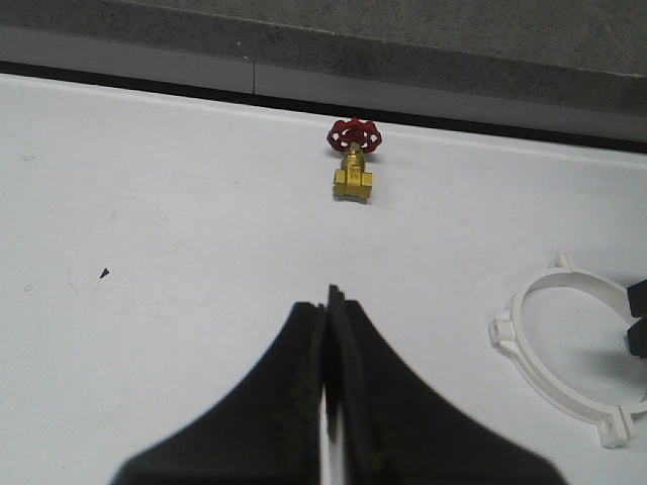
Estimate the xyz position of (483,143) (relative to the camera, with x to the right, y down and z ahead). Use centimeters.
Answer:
(17.2, -8.2, 53.8)

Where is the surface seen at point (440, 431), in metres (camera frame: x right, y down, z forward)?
(0.015, 0.028, 0.067)

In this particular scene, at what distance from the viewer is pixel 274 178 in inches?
18.38

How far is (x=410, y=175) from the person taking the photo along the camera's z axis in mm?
493

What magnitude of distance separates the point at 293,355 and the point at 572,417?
332mm

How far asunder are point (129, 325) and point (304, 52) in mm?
295

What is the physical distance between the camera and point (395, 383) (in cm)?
8.2

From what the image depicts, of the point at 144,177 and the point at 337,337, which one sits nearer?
the point at 337,337

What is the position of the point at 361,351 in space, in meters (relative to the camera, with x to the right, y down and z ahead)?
(0.007, 0.025, 0.095)

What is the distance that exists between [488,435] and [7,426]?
0.33 meters

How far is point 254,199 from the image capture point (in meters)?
0.45

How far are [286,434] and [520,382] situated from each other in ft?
1.13

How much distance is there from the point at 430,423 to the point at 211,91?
0.51 metres

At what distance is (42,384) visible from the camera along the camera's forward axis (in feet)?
1.05

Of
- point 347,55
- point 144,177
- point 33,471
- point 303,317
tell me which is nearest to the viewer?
point 303,317

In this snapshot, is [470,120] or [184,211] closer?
[184,211]

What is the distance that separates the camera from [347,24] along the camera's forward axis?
0.47 metres

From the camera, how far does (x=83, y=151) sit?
0.46 metres

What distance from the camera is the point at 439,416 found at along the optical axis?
0.233 feet

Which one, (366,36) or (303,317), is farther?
(366,36)

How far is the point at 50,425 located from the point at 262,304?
153 millimetres

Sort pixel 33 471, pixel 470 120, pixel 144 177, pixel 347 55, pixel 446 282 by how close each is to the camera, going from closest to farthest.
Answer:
pixel 33 471
pixel 446 282
pixel 144 177
pixel 347 55
pixel 470 120

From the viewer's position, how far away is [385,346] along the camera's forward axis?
99 millimetres
